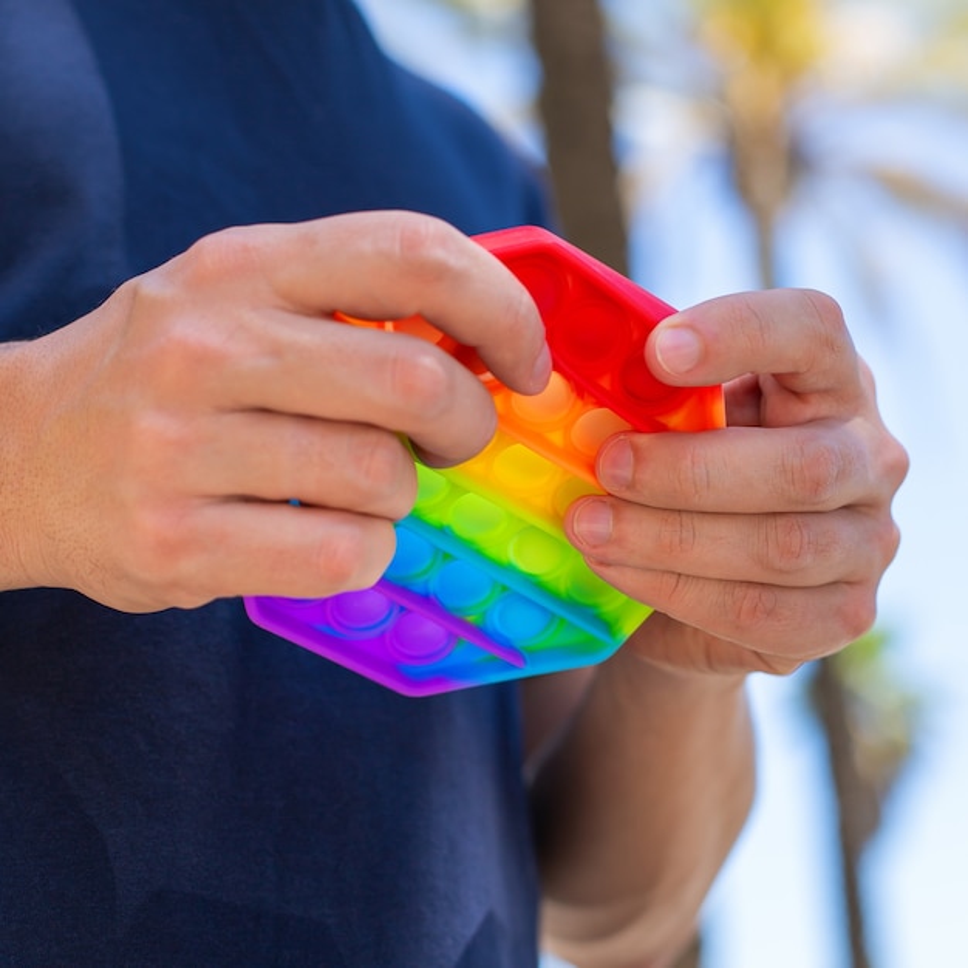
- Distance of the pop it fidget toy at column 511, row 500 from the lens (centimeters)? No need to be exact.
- ~43 cm
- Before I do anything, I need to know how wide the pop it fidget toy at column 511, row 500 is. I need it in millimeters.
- ~113 mm
